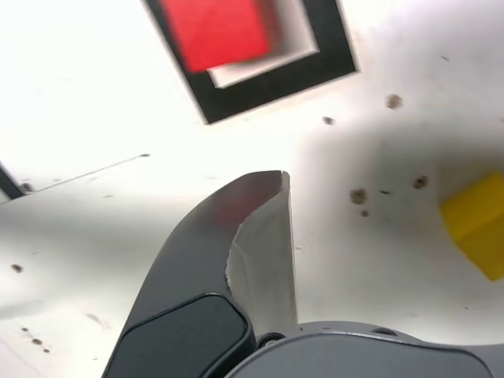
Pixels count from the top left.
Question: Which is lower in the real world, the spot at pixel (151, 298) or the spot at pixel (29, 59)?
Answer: the spot at pixel (29, 59)

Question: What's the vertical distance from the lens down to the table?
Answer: 21.4 cm

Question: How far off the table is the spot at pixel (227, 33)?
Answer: 4.1 cm

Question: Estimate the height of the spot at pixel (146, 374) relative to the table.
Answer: 18.2 cm

